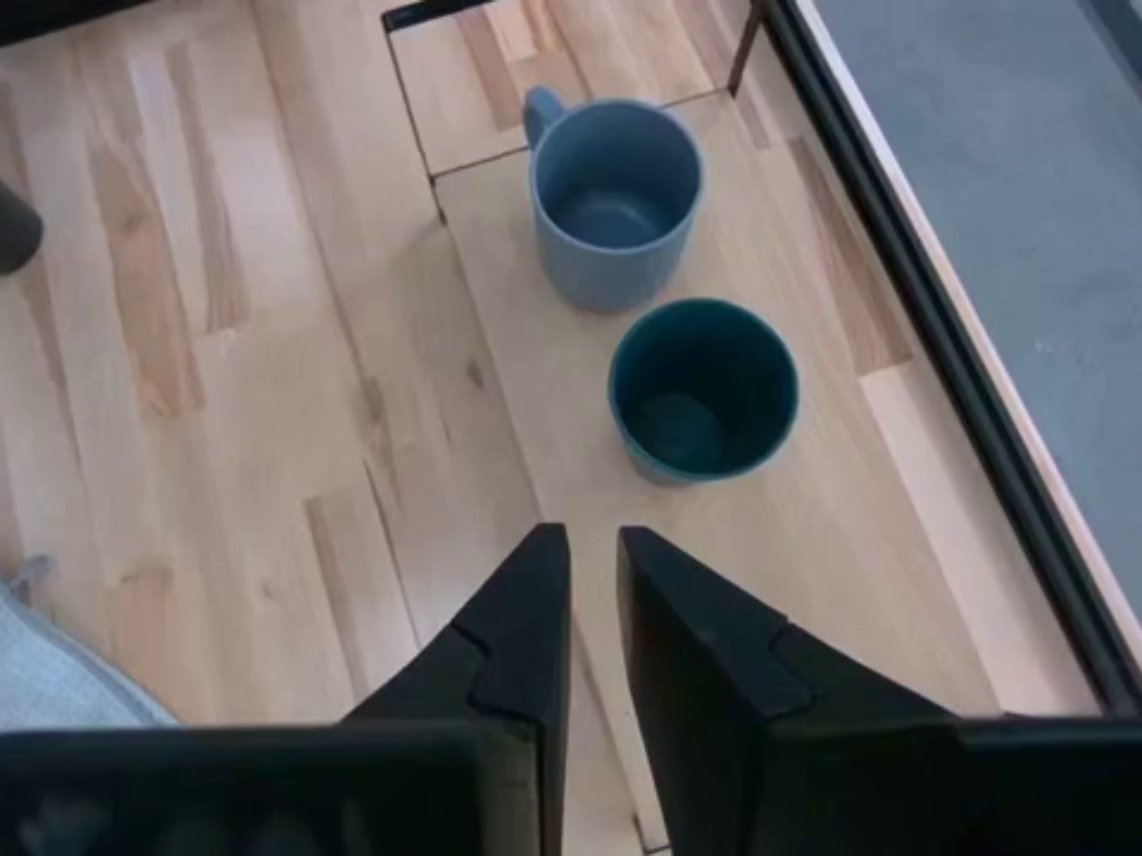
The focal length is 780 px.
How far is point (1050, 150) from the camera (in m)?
1.430
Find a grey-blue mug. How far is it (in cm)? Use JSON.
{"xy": [617, 165], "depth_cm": 43.9}
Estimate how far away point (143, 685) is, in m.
0.463
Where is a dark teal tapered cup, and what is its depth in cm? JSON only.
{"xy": [700, 372], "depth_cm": 41.4}
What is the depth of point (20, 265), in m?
0.533
